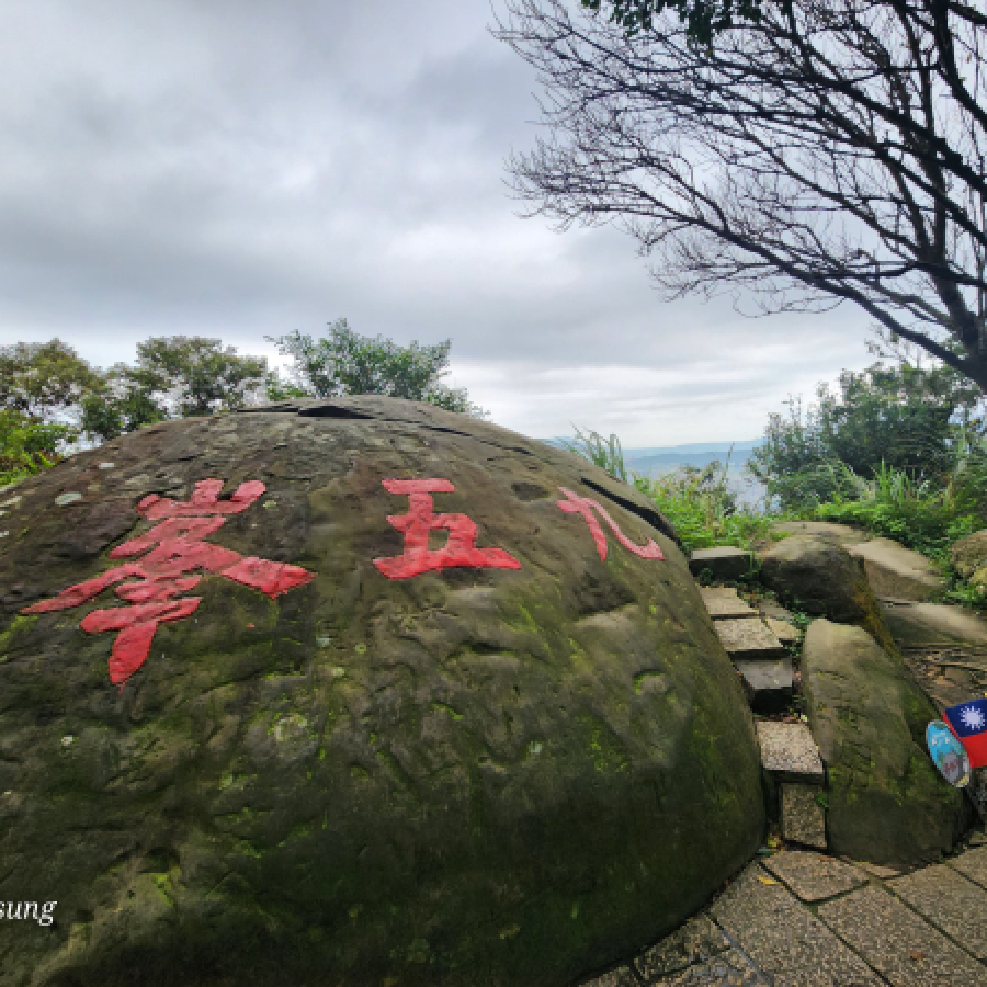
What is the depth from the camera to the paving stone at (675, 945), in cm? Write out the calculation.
Opposite edges: (634, 969), (719, 928)
True size across the view ≈ 26.0 cm
Apparent size = √((719 − 634)² + (969 − 928)²) = 94 px
Focal length ≈ 560 px
Depth = focal length × true size ÷ apparent size = 560 × 26.0 ÷ 94 = 154.9 cm
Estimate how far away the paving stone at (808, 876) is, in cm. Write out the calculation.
Opposite edges: (761, 860), (852, 890)
True size across the view ≈ 30.8 cm
Apparent size = √((852 − 761)² + (890 − 860)²) = 96 px
Depth = focal length × true size ÷ apparent size = 560 × 30.8 ÷ 96 = 179.7 cm
